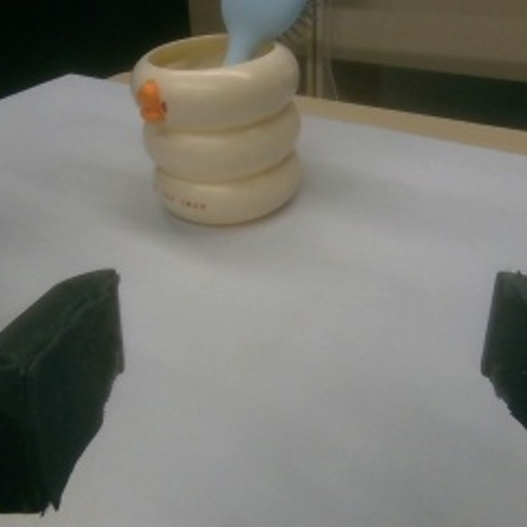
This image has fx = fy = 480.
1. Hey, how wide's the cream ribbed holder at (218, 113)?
approx. 9.6 centimeters
